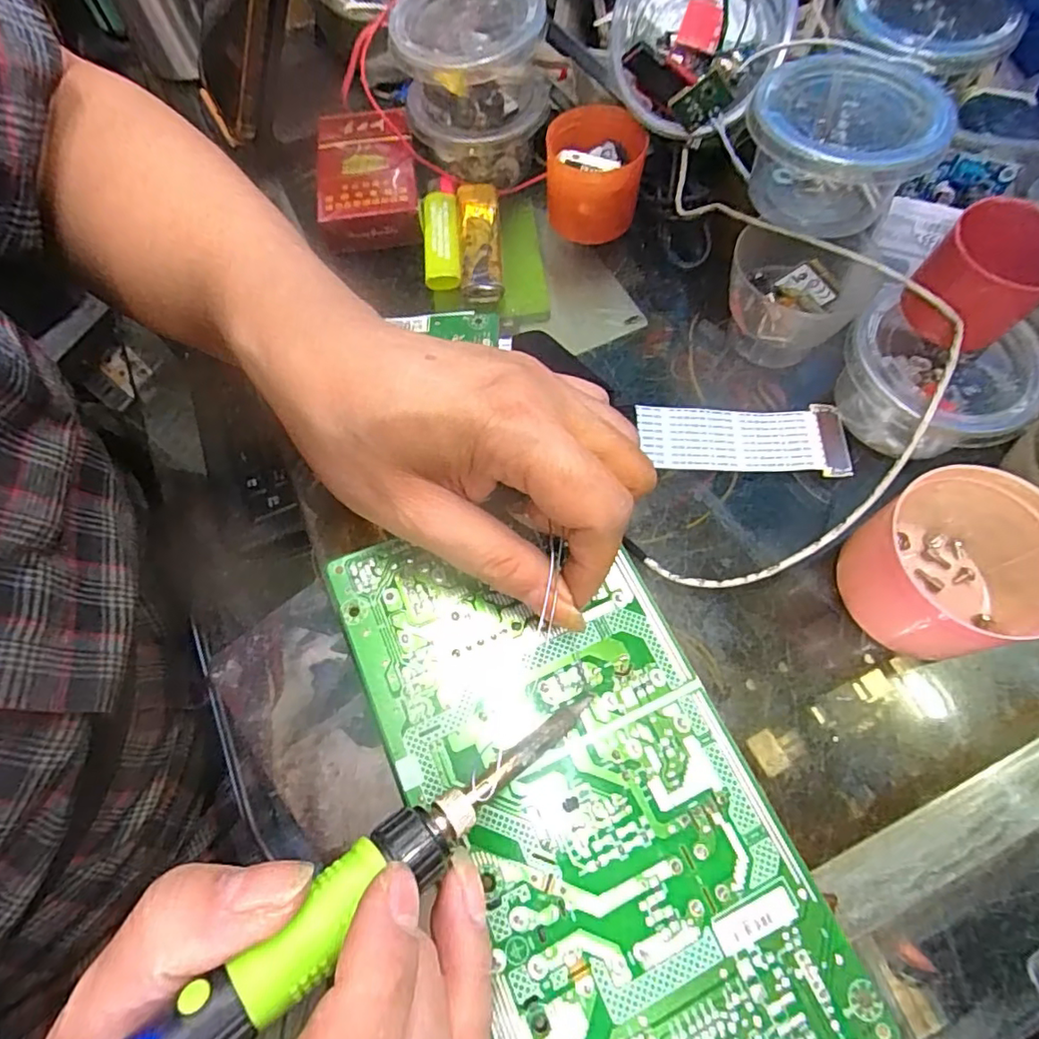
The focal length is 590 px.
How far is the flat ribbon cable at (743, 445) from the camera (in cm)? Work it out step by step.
Opposite edges: (639, 443), (847, 443)
True size ≈ 9.9 cm
Size in the image = 847 - 639 = 208 px
Depth = focal length × true size / size in the image = 590 × 9.9 / 208 = 28.1 cm
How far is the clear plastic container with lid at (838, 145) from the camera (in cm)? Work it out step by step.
Opposite edges: (746, 128), (957, 128)
True size ≈ 9.4 cm
Size in the image = 957 - 746 = 211 px
Depth = focal length × true size / size in the image = 590 × 9.4 / 211 = 26.3 cm
